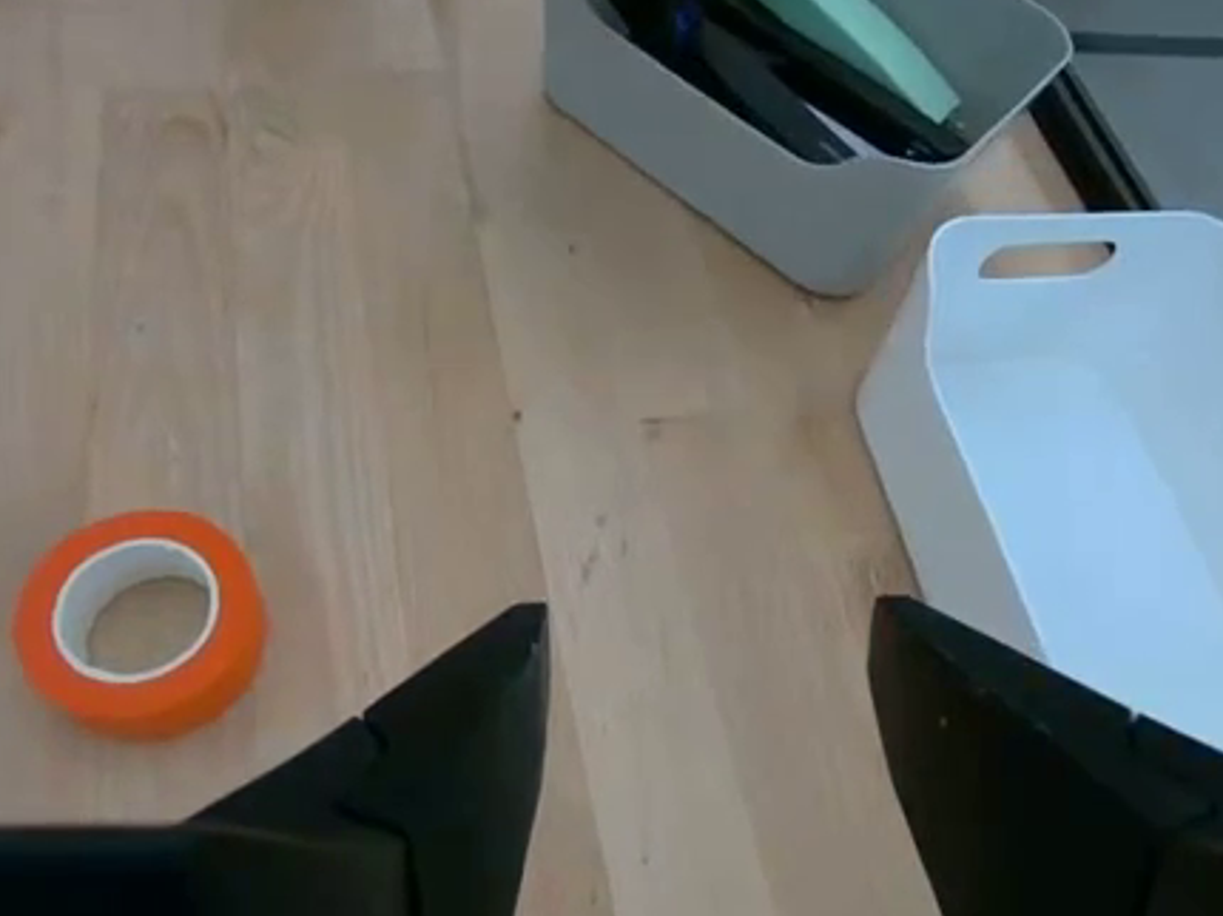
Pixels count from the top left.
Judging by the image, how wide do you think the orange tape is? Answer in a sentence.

The estimated width of the orange tape is 64 mm.

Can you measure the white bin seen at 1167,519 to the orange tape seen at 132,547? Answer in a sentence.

The 3D distance between the white bin seen at 1167,519 and the orange tape seen at 132,547 comes to 369 mm.

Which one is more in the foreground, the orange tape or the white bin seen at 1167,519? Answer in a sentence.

In the depth comparison of the orange tape and the white bin seen at 1167,519, the closer one is the orange tape.

